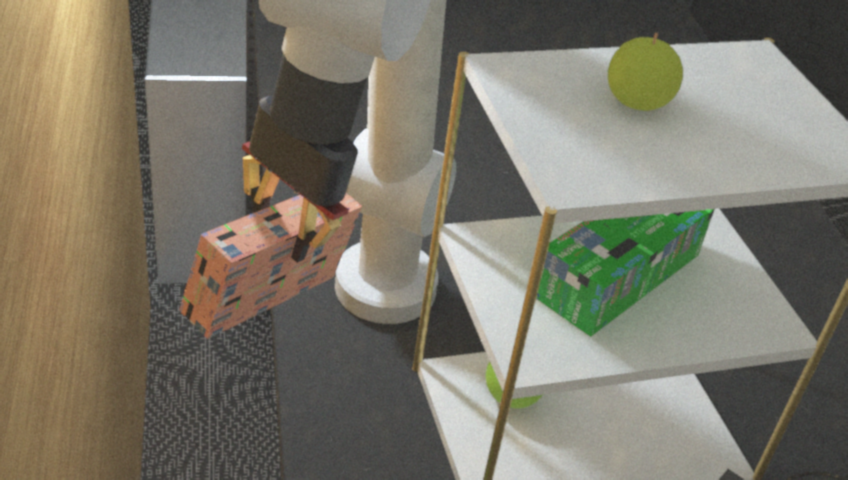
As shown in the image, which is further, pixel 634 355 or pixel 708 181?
pixel 634 355

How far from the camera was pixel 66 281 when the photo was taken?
1.131m

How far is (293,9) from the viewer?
83.6 cm

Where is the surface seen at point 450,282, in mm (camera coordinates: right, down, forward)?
(35, 56, 1423)

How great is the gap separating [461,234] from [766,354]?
0.328 metres

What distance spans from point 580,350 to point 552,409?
0.236m

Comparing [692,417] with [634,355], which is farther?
[692,417]

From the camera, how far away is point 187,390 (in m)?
2.273

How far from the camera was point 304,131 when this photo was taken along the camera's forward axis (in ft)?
2.945

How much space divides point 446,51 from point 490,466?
3.245 ft

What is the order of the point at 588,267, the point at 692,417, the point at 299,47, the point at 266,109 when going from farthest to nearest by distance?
1. the point at 692,417
2. the point at 588,267
3. the point at 266,109
4. the point at 299,47

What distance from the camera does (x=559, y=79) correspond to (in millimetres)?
1007

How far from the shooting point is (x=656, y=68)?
3.078 ft

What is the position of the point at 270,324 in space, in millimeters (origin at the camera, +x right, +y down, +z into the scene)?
(-345, 190, 2446)

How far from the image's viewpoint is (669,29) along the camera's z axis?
6.653ft

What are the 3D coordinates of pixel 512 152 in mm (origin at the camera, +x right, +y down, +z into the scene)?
(75, -74, 924)

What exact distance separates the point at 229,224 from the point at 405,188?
31.5 cm

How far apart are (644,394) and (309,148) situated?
576mm

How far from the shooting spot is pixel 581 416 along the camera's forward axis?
4.099ft

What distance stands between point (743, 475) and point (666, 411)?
112 millimetres

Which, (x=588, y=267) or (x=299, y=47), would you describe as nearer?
(x=299, y=47)

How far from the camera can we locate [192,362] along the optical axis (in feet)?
7.658

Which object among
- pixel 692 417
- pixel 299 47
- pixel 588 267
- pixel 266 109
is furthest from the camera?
pixel 692 417
